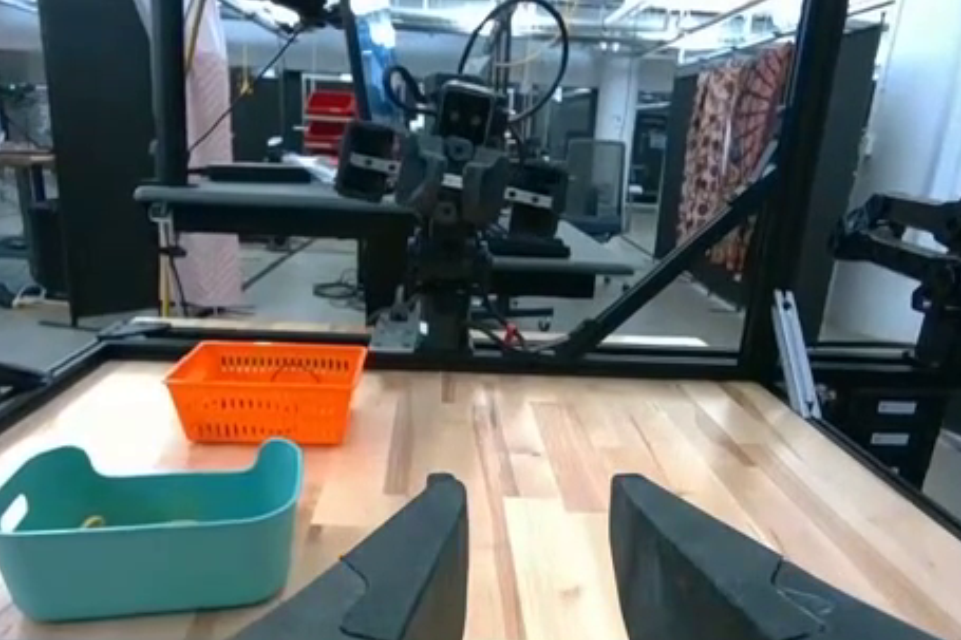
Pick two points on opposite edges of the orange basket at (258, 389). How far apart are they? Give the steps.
True size ~ 14.0 cm
Edges: (169, 391), (351, 395)
Size in pixels = sqrt((351 - 169)**2 + (395 - 391)**2) = 182 px
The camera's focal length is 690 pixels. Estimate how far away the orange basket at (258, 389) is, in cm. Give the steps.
Distance from the camera = focal length * true size / size in pixels = 690 * 14.0 / 182 = 53.1 cm
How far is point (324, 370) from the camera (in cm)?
64.0
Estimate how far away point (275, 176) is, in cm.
125.0
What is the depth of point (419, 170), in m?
0.54
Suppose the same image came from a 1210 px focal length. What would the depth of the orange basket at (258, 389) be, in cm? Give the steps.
Distance from the camera = focal length * true size / size in pixels = 1210 * 14.0 / 182 = 93.1 cm
